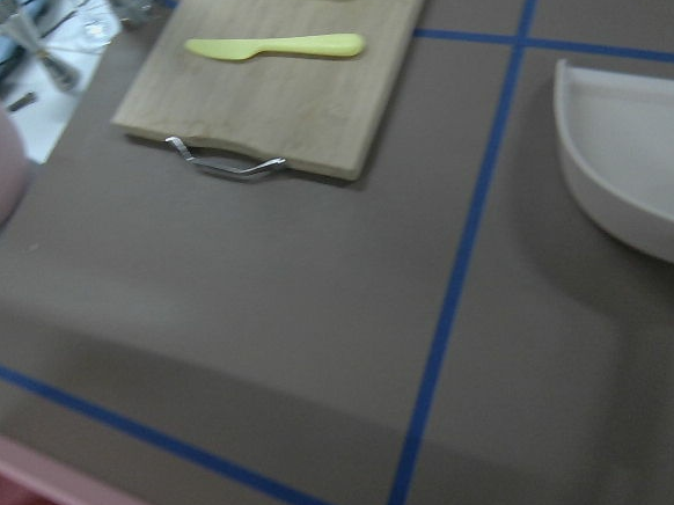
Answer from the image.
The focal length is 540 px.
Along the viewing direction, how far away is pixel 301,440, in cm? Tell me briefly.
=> The camera sees pixel 301,440 at a depth of 35.7cm.
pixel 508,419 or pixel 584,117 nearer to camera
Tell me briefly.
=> Of pixel 508,419 and pixel 584,117, the shallower in depth is pixel 508,419.
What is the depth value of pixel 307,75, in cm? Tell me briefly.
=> Relative to the camera, pixel 307,75 sits at a depth of 46.5cm.
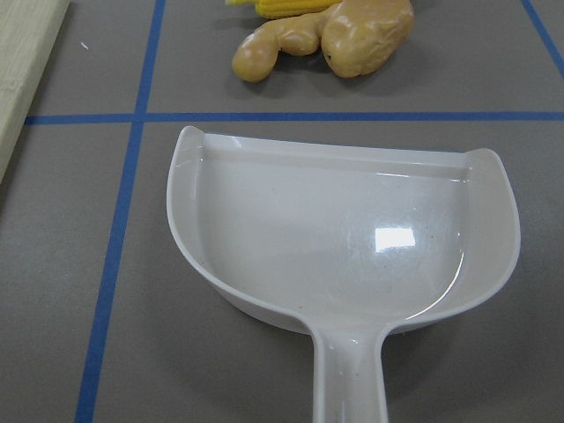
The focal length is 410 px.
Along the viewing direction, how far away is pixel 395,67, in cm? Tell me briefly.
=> The camera sees pixel 395,67 at a depth of 38.6cm.
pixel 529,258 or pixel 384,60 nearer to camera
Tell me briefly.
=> Of pixel 529,258 and pixel 384,60, the shallower in depth is pixel 529,258.
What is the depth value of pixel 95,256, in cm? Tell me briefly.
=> Relative to the camera, pixel 95,256 sits at a depth of 28.2cm.
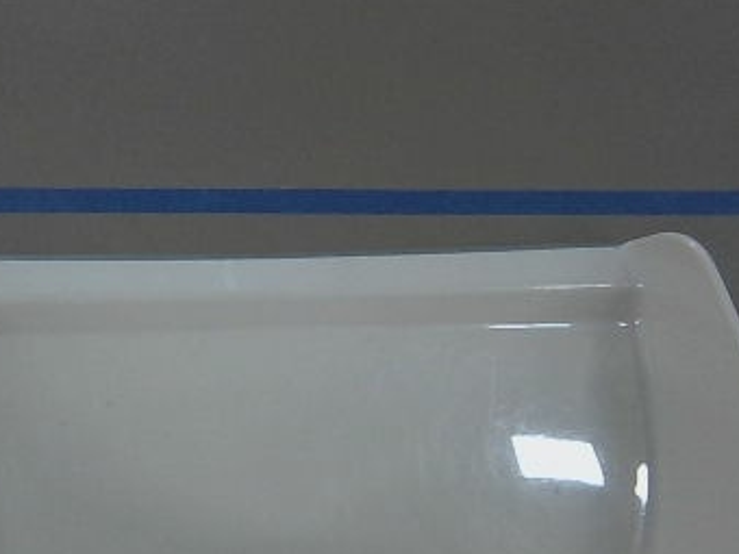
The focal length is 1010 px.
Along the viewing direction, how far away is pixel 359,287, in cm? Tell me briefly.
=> The camera sees pixel 359,287 at a depth of 29.6cm.
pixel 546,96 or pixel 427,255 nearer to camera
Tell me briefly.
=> Of pixel 546,96 and pixel 427,255, the shallower in depth is pixel 427,255.
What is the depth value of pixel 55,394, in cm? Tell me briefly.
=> Relative to the camera, pixel 55,394 sits at a depth of 26.8cm.
